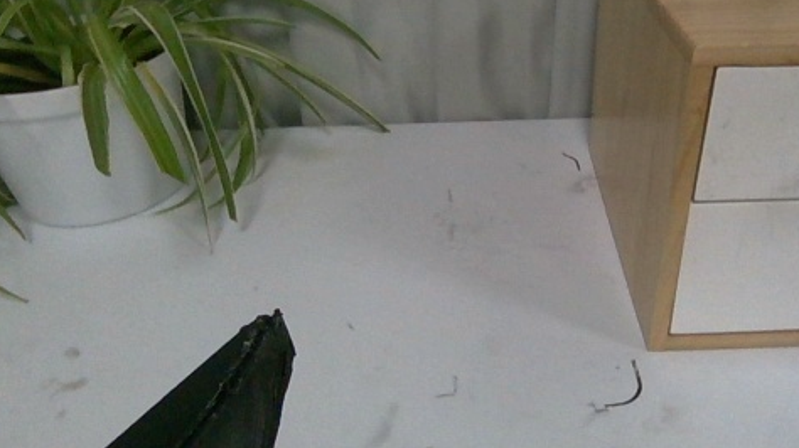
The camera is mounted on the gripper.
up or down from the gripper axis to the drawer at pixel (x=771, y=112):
down
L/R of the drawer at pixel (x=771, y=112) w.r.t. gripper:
right
